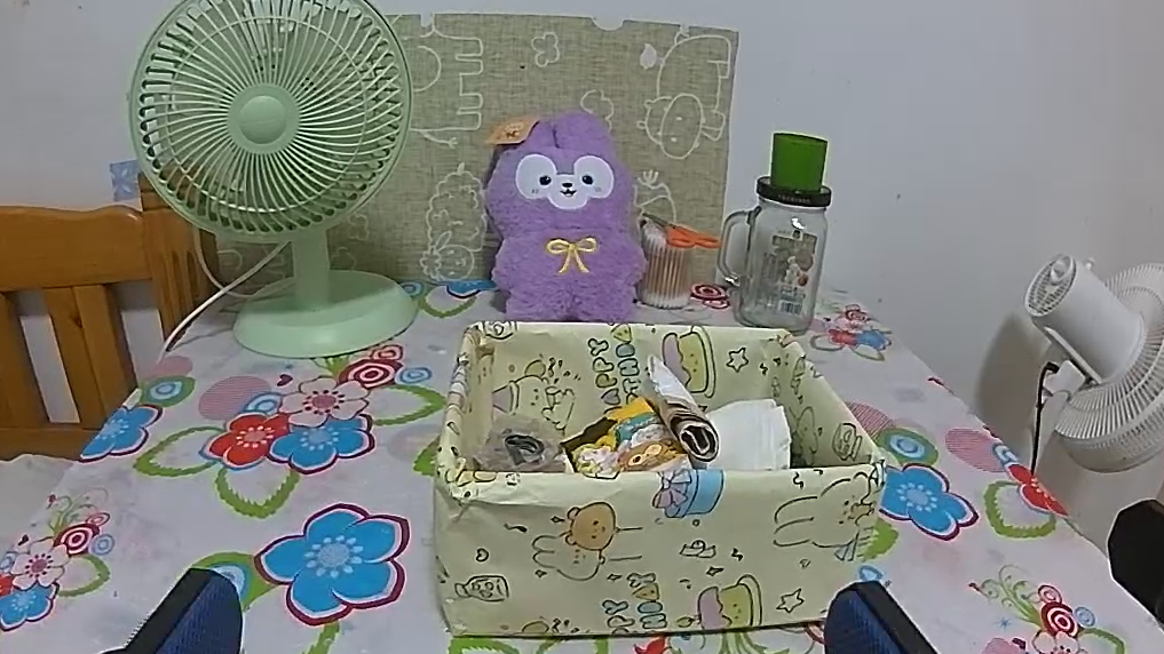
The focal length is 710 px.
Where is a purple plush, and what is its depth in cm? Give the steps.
Location: (569, 260)
Opposite edges: (495, 226), (633, 212)
Span in pixels = sqrt((633 - 495)^2 + (226 - 212)^2) = 139 px
True span: about 12.9 cm
Depth = focal length * true span / span in pixels = 710 * 12.9 / 139 = 65.9 cm
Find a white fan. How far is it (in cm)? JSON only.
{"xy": [1116, 316], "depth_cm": 62.6}
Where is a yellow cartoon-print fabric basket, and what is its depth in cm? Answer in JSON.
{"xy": [678, 548], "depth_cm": 28.8}
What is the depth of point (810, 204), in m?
0.59
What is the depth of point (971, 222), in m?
0.76
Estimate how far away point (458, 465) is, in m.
0.28
